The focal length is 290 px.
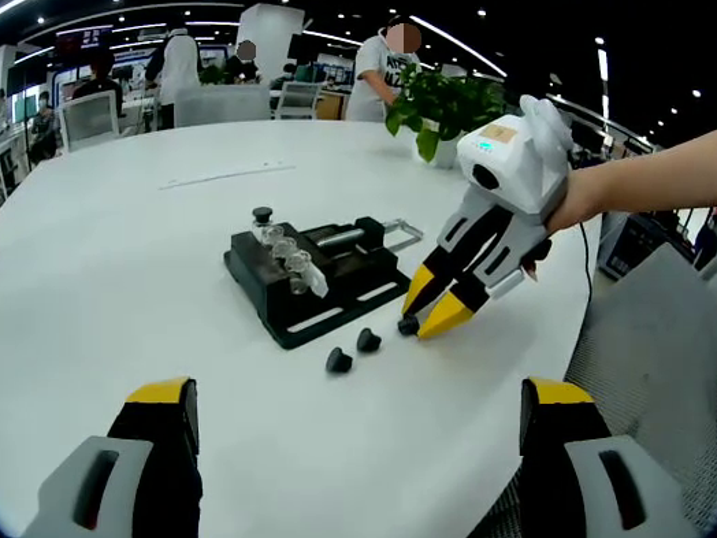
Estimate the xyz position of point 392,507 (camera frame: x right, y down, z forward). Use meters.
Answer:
(0.020, 0.136, 0.123)

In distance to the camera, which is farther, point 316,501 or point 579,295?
point 579,295

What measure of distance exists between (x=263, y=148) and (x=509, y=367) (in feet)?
2.297

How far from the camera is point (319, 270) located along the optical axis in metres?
0.228

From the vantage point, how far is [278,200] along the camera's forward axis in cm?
41.8

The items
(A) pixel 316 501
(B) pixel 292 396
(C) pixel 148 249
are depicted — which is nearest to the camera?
(A) pixel 316 501

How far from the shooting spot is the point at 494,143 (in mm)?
164

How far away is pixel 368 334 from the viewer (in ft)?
0.707

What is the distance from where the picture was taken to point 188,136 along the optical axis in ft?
2.412

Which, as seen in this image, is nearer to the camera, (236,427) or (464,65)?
(236,427)

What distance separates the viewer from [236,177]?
0.476 metres

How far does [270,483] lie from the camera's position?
12.4 cm

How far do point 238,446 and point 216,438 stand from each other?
0.015m

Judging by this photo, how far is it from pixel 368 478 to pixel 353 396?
0.197 feet

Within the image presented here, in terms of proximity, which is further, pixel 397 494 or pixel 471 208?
pixel 471 208

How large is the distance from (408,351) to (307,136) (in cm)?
82.7

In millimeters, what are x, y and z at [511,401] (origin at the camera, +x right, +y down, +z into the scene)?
(123, 108, 194)

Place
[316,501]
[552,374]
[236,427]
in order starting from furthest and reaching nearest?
[552,374], [236,427], [316,501]

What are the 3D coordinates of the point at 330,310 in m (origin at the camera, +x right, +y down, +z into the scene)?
(-0.024, 0.036, 0.250)

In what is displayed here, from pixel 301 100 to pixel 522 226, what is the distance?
3.099 m

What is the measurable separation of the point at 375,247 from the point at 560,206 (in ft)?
0.611

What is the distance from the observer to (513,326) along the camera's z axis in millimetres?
269

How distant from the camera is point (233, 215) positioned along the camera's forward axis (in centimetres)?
36.2
